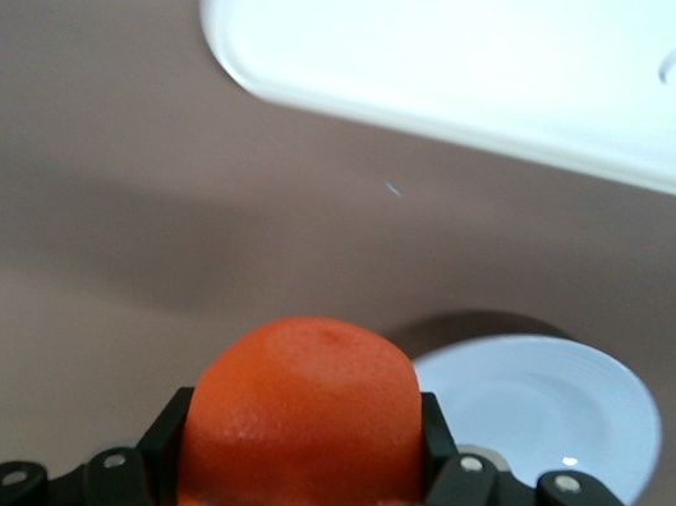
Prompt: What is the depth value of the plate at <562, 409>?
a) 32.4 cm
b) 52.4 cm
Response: a

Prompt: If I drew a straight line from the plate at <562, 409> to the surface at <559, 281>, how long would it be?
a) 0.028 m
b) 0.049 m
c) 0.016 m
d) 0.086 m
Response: d

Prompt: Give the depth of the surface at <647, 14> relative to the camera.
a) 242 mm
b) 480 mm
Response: a

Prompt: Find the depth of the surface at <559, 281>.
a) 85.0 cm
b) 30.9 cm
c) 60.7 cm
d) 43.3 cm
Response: b

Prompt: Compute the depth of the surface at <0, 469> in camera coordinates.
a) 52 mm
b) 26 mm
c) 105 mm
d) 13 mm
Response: c

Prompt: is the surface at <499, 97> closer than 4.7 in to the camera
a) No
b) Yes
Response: a

